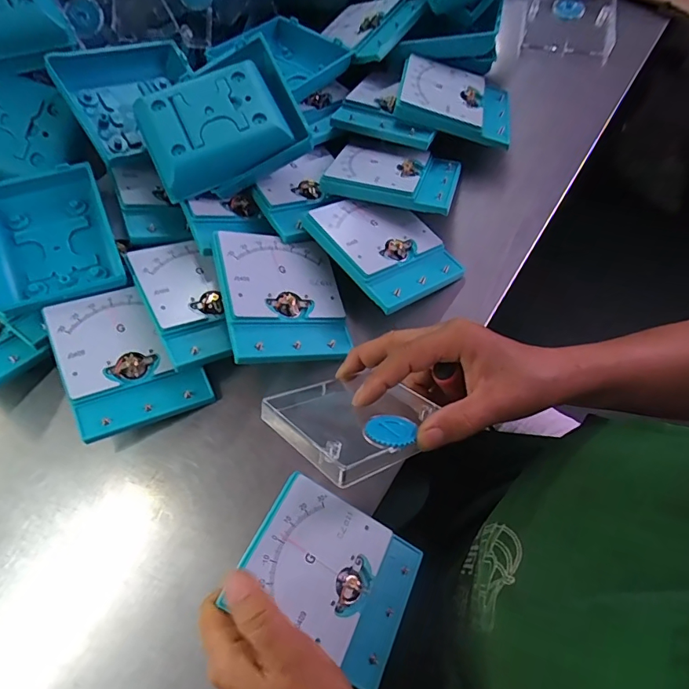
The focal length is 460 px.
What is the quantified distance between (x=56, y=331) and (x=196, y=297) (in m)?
0.106

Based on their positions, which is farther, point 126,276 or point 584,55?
point 584,55

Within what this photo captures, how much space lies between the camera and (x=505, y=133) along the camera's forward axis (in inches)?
17.98

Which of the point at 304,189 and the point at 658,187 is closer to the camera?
the point at 304,189

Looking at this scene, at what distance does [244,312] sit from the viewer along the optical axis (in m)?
0.347

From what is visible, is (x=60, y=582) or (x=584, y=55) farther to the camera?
(x=584, y=55)

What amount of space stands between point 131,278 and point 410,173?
25.7cm

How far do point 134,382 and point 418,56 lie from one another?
0.417m

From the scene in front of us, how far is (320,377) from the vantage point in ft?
1.238

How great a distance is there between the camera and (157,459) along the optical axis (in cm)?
35.2

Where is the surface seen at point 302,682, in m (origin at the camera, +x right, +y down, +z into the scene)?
(-0.022, 0.176, 0.220)

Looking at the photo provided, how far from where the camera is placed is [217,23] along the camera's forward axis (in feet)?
1.702

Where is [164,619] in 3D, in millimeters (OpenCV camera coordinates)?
(-124, 190, 297)

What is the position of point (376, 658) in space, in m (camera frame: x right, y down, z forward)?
(0.020, 0.200, 0.269)

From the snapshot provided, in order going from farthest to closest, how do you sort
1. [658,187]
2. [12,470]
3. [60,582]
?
[658,187]
[12,470]
[60,582]

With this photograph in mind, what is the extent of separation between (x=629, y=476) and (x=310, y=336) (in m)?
0.238

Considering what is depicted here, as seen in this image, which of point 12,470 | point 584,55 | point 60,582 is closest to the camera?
point 60,582

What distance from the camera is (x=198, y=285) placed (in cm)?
38.4

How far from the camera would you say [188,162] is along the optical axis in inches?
15.04

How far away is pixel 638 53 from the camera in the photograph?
55.1cm

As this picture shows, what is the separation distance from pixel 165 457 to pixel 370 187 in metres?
0.279

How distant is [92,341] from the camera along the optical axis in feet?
1.175

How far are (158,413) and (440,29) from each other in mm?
478
